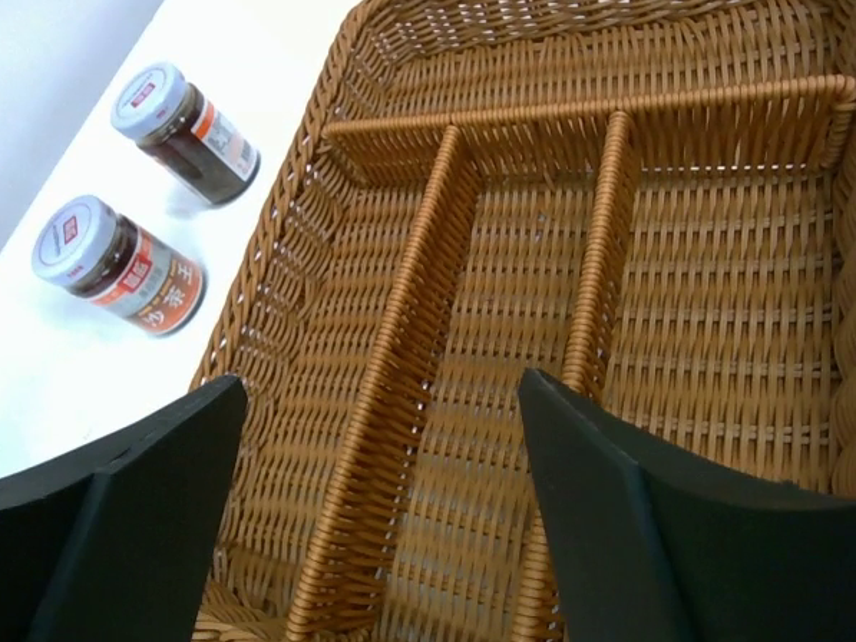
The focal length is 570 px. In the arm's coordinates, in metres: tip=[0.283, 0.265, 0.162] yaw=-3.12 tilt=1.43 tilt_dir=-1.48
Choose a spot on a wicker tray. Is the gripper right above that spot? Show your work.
Wicker tray: pixel (577, 171)
Spot straight below the gripper: (518, 491)
Offset right in the image ≈ 0.056 m
Offset up in the image ≈ 0.157 m
Image right, in the arm's axes = (cos(yaw), sin(yaw)) = (cos(-3.12), sin(-3.12)) = (-1.000, -0.022)
Image up, in the arm's axes = (-sin(yaw), cos(yaw)) = (0.022, -1.000)
Move = offset right × image right + offset up × image up = 0.056 × (-1.000, -0.022) + 0.157 × (0.022, -1.000) = (-0.053, -0.158) m
New position = tip + move = (0.283, 0.265) + (-0.053, -0.158) = (0.230, 0.107) m
Length of the move = √((-0.053)² + (-0.158)²) = 0.167 m
Lined up (within 0.02 m)? 0.167 ≥ 0.02, so no
